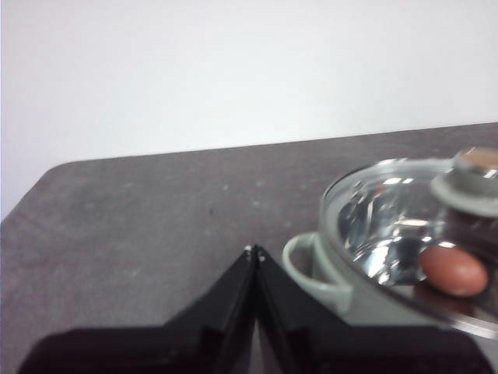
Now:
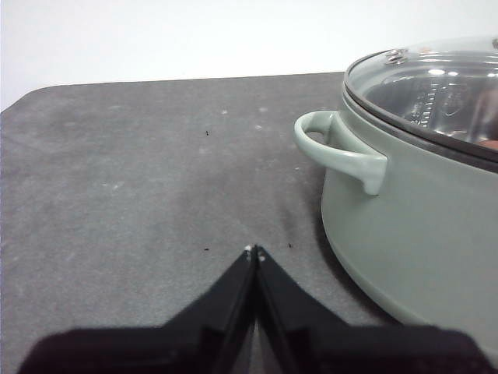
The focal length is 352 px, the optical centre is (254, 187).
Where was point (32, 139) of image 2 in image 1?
[57, 224]
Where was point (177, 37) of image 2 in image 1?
[181, 116]
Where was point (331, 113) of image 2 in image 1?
[311, 234]
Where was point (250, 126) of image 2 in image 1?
[248, 203]
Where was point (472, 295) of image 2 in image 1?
out of view
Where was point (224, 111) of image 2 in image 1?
[225, 187]
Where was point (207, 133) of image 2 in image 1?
[211, 212]
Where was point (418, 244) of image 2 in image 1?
hidden
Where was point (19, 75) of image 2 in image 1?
[39, 154]
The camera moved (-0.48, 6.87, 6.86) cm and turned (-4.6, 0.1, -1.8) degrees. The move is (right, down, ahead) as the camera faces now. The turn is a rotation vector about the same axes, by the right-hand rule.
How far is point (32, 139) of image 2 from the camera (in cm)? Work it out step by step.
Same point in image 1: (57, 224)
Lens distortion: small
With the camera's turn undone = (57, 224) rotated by (4.6, -0.1, 1.8) degrees = (56, 189)
Shift in y = 189 - 139 = 50 px
Pixels from centre = 189 - 187 = 2 px
Depth = (focal length · move down - pixels from centre · move ahead) / shift = (352 · 6.87 - 2 · 6.86) / 50 = (2418.24 - 13.72) / 50 = 2404.52 / 50 = 48.1 cm
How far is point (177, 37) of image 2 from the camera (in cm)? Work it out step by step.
Same point in image 1: (181, 116)
Lens distortion: small
With the camera's turn undone = (181, 116) rotated by (4.6, -0.1, 1.8) degrees = (182, 84)
Shift in y = 84 - 37 = 47 px
Pixels from centre = 84 - 187 = -103 px
Depth = (focal length · move down - pixels from centre · move ahead) / shift = (352 · 6.87 - (-103) · 6.86) / 47 = (2418.24 - (-706.58)) / 47 = 3124.82 / 47 = 66.5 cm
